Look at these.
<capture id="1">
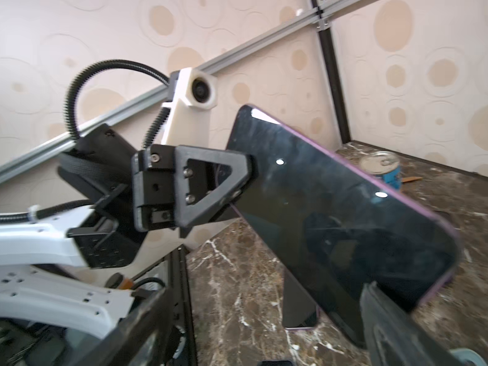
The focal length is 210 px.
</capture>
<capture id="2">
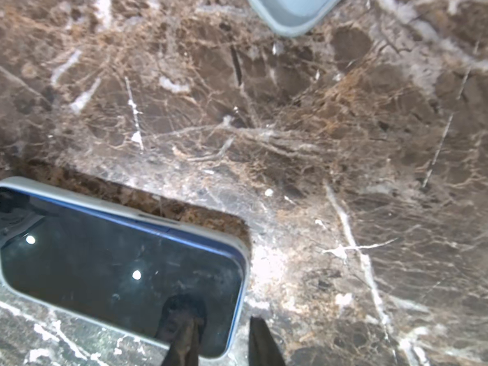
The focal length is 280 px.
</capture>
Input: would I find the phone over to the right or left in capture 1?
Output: right
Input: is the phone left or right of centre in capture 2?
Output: left
